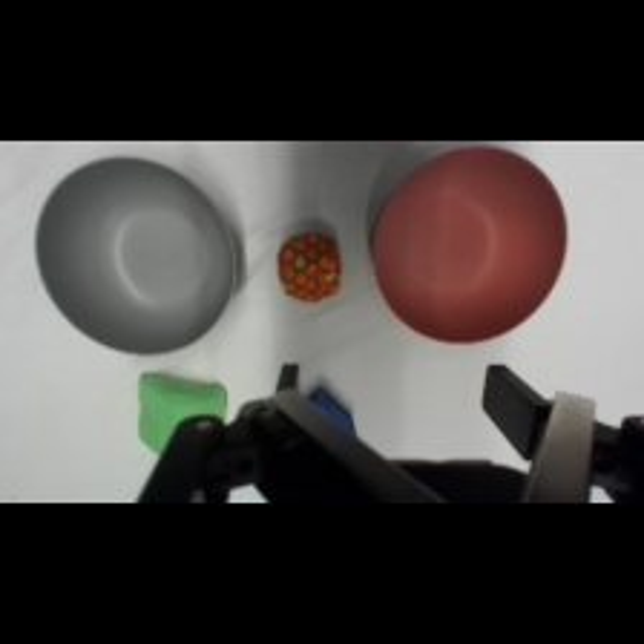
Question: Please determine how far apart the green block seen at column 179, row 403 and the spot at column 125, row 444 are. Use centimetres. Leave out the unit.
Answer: 12.1

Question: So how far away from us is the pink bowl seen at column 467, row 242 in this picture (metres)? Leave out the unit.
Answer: 0.365

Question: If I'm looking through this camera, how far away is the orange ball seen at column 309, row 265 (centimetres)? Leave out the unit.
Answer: 31.8

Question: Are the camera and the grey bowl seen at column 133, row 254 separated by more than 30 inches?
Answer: no

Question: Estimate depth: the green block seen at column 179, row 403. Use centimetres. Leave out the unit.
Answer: 36.3

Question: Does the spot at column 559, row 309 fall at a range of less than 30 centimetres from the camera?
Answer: no

